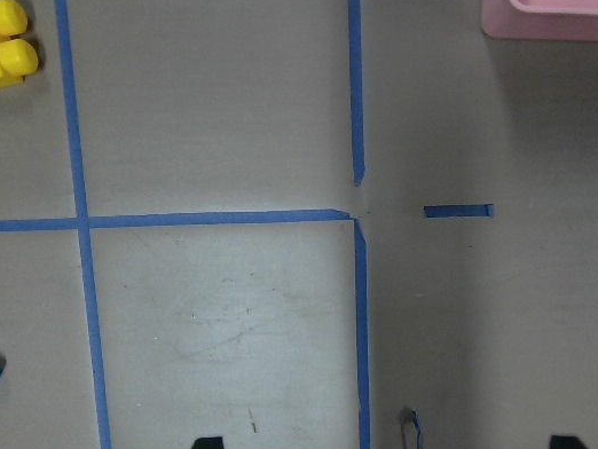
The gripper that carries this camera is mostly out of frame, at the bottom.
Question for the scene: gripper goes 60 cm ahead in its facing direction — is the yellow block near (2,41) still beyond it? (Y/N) N
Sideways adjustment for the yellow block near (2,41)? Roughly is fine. To line the gripper up with the yellow block near (2,41), it needs to move 29 cm left.
